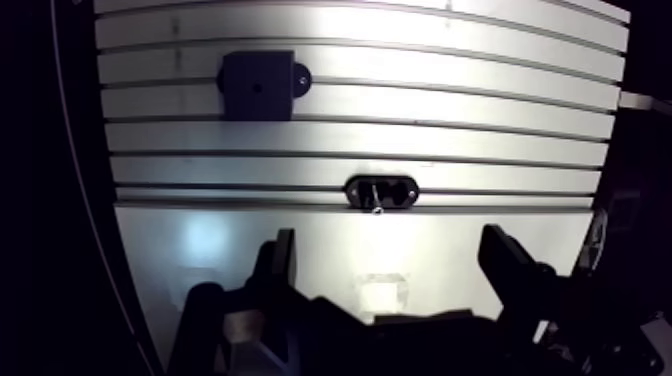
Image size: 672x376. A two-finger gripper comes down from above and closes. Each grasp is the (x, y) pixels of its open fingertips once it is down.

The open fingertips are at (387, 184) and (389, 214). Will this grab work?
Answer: Yes

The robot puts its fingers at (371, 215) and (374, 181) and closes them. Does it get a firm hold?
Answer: Yes

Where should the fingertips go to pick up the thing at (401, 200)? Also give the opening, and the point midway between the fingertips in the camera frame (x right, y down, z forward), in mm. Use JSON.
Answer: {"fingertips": [[382, 184], [387, 210]], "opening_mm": 40, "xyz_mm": [87, 8, 522]}

